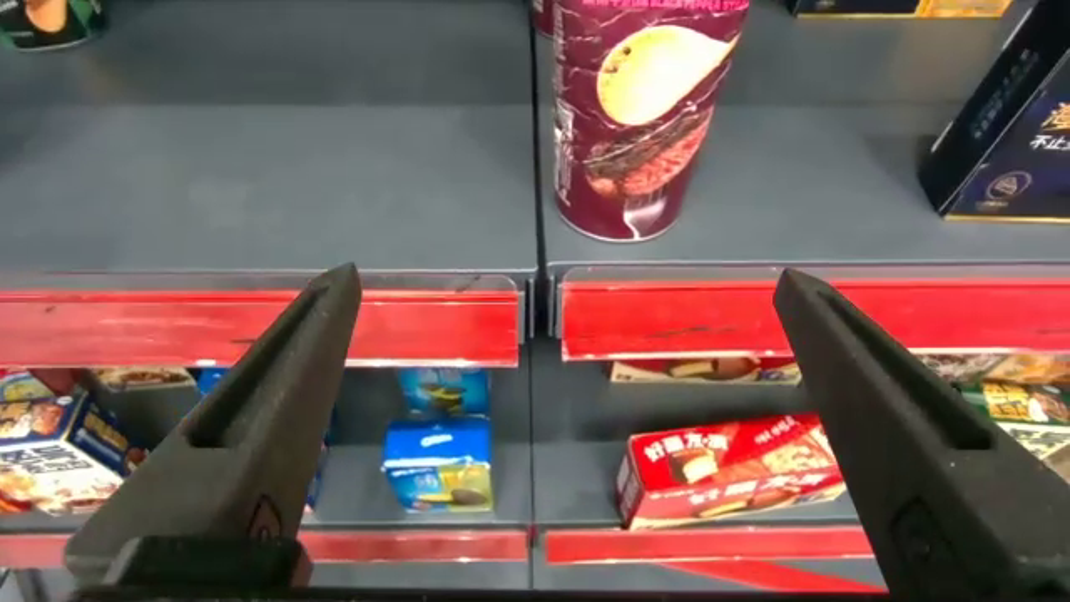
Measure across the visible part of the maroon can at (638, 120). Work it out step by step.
Physical size: about 6.5 cm
Edges: (555, 120), (711, 120)
Apparent size = 711 - 555 = 156 px
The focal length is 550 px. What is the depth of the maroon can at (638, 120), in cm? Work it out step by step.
Depth = focal length * physical size / apparent size = 550 * 6.5 / 156 = 22.9 cm
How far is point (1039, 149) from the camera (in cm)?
24.0
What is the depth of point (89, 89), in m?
0.356
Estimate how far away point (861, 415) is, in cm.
9.3
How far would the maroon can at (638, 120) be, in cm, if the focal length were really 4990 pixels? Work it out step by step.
Depth = focal length * physical size / apparent size = 4990 * 6.5 / 156 = 207.9 cm
